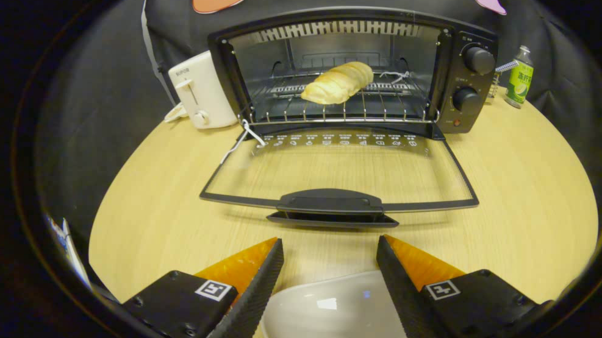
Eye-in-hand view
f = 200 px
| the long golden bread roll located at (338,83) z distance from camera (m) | 0.192 |
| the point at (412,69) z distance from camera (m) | 0.233 |
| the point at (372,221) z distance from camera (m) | 0.143 |
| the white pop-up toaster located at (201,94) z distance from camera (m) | 0.277 |
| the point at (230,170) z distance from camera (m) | 0.264 |
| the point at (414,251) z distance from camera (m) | 0.105 |
